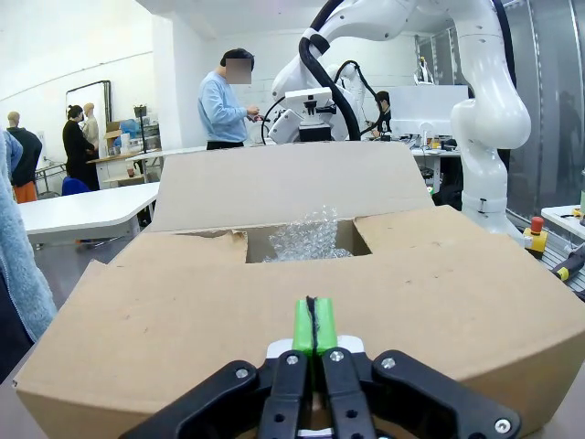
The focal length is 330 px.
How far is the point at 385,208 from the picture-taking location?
37.4cm

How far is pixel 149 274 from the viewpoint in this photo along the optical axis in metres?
0.207

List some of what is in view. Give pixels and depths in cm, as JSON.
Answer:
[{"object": "bubble wrap", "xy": [306, 237], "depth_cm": 35.5}]

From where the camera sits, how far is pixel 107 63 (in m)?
4.506

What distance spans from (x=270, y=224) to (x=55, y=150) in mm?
6265

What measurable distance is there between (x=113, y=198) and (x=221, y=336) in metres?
1.209

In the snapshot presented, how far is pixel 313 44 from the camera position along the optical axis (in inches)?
23.46

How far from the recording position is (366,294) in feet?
0.592

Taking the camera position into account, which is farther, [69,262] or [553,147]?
[69,262]

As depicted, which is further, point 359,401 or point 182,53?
point 182,53

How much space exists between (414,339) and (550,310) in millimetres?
97

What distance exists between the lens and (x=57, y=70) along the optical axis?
14.226ft

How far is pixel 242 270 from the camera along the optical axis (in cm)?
20.9

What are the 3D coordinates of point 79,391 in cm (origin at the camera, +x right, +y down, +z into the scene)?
(-10.4, 8.3, 12.4)

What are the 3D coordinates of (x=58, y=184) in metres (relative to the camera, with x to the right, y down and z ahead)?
(-4.134, -0.709, 4.871)

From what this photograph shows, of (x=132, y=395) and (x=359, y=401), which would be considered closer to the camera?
(x=359, y=401)

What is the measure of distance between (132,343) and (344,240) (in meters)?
0.266

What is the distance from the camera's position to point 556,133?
7.790ft
